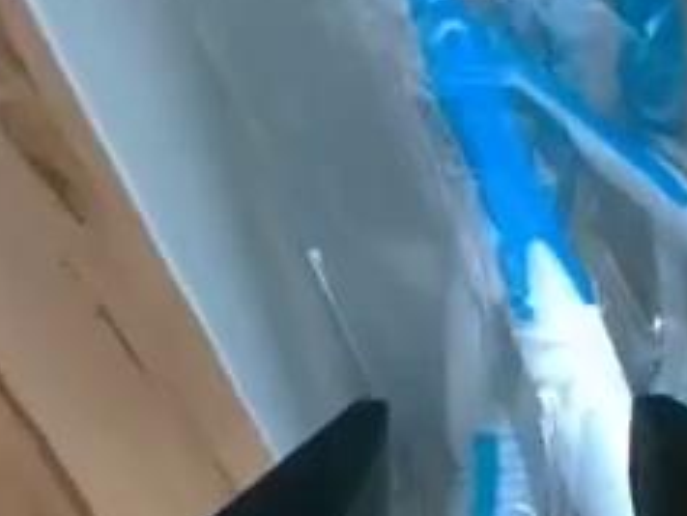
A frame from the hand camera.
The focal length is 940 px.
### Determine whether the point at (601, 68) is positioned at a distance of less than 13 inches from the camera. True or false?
true

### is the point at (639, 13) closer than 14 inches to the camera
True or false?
true

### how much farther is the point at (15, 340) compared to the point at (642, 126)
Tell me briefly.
by 3.0 inches

